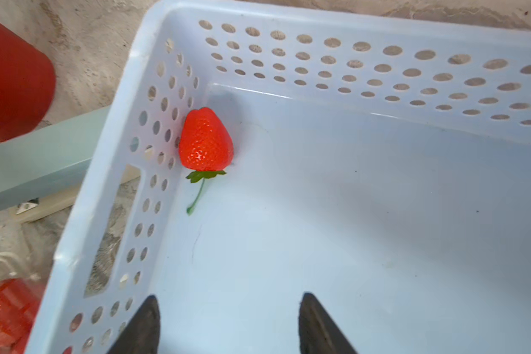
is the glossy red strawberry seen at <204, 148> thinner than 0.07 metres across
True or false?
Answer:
True.
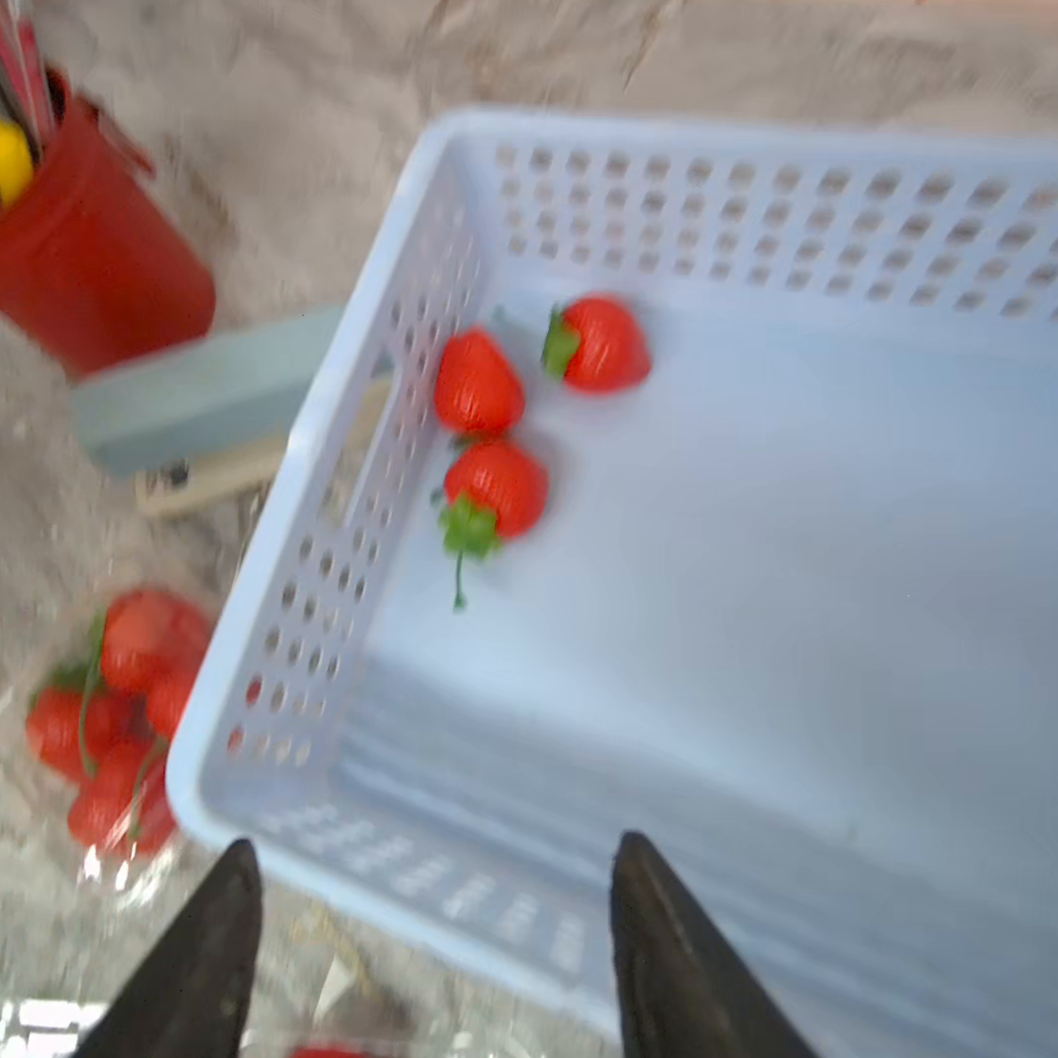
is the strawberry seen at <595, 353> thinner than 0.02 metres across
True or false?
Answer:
False.
